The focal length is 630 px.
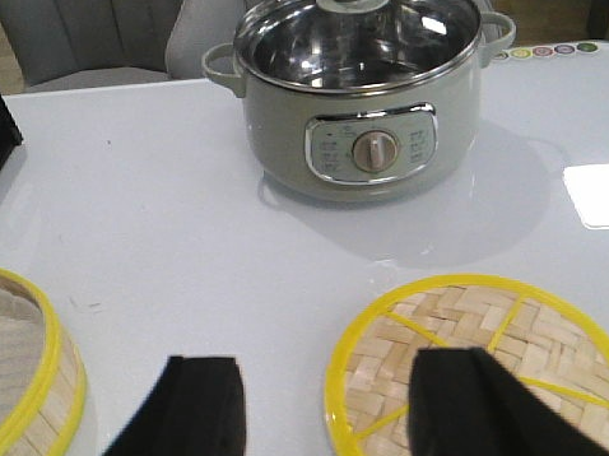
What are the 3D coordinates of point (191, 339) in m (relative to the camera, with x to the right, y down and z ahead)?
(-0.096, 0.095, 0.534)

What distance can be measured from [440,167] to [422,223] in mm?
57

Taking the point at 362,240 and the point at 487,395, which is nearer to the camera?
the point at 487,395

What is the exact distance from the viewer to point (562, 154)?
0.66 meters

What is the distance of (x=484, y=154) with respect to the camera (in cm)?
67.6

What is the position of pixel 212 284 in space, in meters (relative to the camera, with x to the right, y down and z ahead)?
(-0.085, 0.052, 0.579)

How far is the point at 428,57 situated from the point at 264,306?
261mm

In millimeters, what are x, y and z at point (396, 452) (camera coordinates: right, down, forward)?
(61, 148, 415)

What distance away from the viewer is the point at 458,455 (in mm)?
81

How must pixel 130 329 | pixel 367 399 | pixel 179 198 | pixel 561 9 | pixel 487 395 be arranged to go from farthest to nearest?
pixel 561 9, pixel 179 198, pixel 130 329, pixel 367 399, pixel 487 395

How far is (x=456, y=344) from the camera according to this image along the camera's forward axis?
460 mm

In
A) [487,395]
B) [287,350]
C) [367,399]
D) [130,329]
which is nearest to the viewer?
[487,395]

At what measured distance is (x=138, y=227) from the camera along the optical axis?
2.124 ft

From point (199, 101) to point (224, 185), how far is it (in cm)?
18.4

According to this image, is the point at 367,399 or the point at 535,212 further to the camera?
the point at 535,212

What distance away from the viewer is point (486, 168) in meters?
0.66

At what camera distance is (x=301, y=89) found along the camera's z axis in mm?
540

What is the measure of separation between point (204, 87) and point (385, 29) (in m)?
0.34

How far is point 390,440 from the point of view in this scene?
421 millimetres

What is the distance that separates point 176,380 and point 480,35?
21.83 inches

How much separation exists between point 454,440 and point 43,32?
160.5 cm

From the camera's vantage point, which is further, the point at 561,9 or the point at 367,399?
the point at 561,9

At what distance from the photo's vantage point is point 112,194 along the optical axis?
692 millimetres
